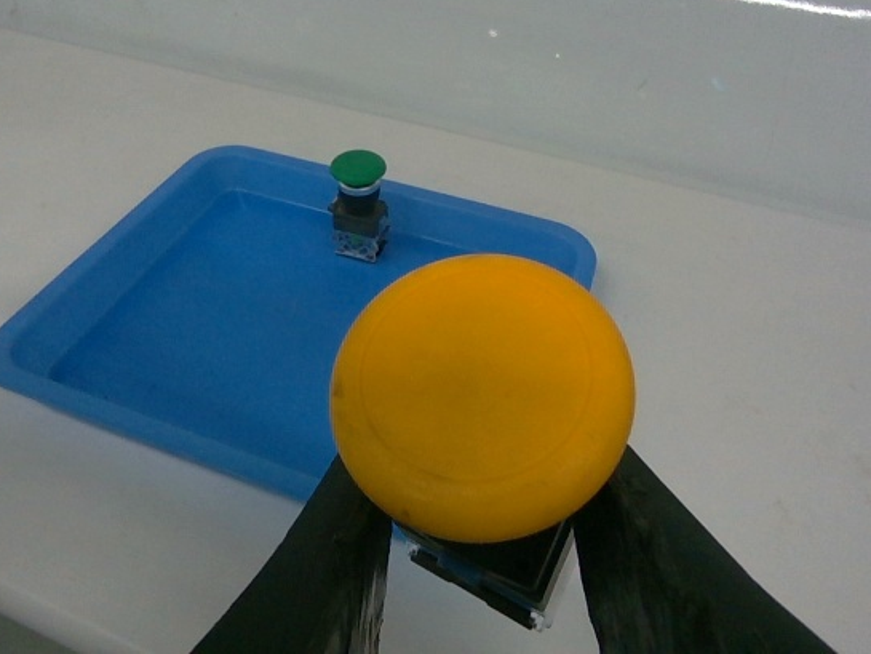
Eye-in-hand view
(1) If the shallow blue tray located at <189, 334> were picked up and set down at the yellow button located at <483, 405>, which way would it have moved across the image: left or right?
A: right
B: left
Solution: A
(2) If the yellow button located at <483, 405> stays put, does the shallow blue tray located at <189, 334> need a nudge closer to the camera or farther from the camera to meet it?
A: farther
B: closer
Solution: B
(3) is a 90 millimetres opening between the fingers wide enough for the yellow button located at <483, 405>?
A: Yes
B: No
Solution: A
